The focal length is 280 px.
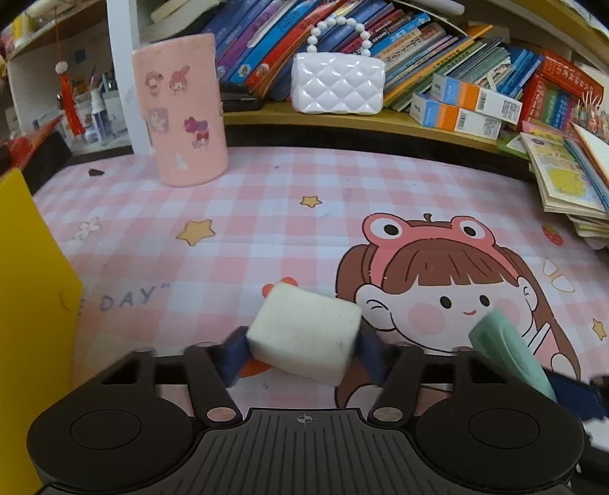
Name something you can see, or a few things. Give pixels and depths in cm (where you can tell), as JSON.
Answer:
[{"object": "white block", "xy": [304, 335], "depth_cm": 13.0}, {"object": "white quilted handbag", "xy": [336, 88], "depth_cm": 31.6}, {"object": "yellow box", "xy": [26, 305]}, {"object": "mat", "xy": [266, 198], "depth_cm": 26.9}]

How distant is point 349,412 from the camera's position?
6.1 cm

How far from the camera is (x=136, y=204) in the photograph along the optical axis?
26.6 centimetres

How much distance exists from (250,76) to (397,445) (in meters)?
0.454

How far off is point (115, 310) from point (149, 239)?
0.077 metres

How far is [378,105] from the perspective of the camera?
33.7 cm

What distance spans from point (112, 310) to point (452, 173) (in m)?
0.405

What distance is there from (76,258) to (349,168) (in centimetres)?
31.3

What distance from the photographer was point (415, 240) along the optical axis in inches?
9.21

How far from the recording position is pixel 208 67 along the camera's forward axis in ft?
0.703

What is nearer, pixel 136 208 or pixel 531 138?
pixel 136 208

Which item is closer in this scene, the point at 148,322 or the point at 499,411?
the point at 499,411

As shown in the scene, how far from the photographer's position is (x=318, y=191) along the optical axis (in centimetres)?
28.0

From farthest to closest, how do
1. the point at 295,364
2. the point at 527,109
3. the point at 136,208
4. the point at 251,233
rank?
the point at 527,109 → the point at 136,208 → the point at 251,233 → the point at 295,364

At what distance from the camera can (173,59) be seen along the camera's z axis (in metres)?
0.187

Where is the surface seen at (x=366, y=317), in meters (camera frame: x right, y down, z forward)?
(0.039, 0.036, 0.180)

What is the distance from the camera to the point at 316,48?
303 millimetres

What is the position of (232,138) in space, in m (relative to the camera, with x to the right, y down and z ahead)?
(-0.106, -0.177, 0.372)
